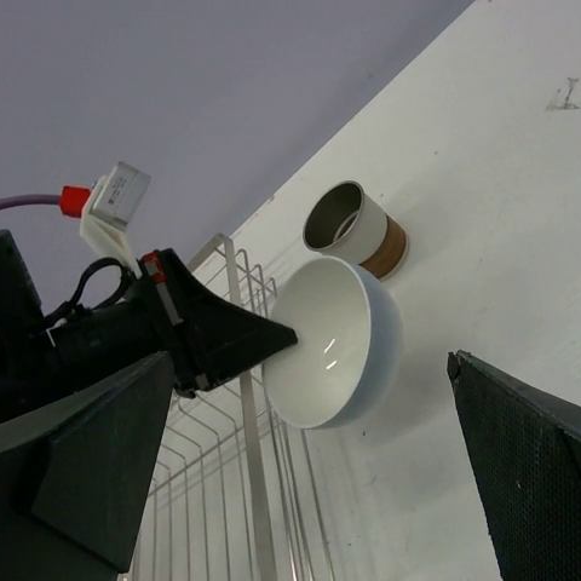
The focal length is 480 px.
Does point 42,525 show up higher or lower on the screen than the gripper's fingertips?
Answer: Point 42,525 is lower in the picture.
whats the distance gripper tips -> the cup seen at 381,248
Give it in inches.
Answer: 12.6 in in a straight line.
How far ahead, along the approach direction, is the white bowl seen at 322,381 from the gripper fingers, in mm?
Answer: Something like 94 mm.
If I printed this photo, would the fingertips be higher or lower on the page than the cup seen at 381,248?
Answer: In the photo, the fingertips appear lower than the cup seen at 381,248.
